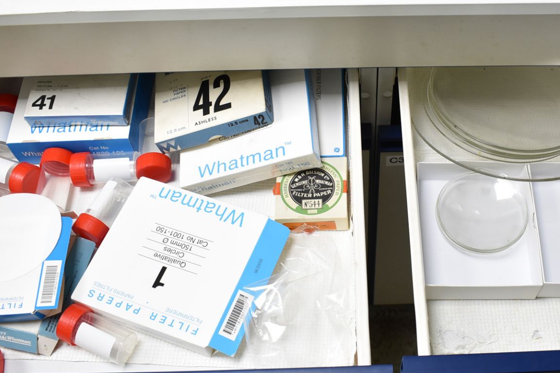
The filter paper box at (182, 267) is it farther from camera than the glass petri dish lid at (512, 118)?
No

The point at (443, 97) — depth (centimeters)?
~84.2 cm

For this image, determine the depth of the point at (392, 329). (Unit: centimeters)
~116.9 cm

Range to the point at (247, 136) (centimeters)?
~77.9 cm

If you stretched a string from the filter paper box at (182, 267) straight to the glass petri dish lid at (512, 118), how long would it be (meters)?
~0.379 m

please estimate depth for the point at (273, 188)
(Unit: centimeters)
~80.3 cm

